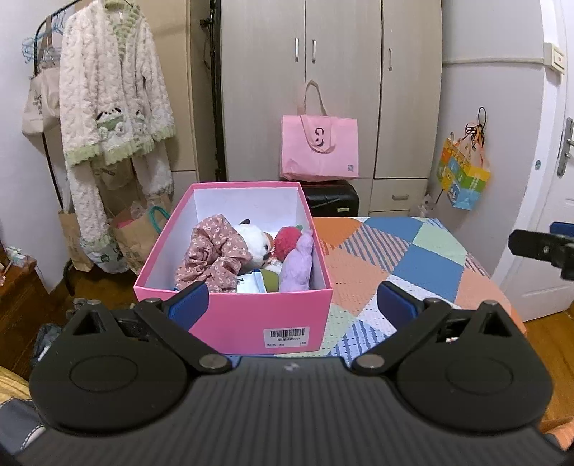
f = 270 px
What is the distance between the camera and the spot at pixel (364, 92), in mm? 1059 mm
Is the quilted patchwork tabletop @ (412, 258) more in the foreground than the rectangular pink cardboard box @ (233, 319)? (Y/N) N
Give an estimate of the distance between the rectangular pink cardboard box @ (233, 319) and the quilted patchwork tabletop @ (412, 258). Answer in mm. 362 mm
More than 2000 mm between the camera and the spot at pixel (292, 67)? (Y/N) N
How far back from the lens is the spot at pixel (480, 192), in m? 0.860 m
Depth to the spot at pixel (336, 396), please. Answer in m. 0.048 m
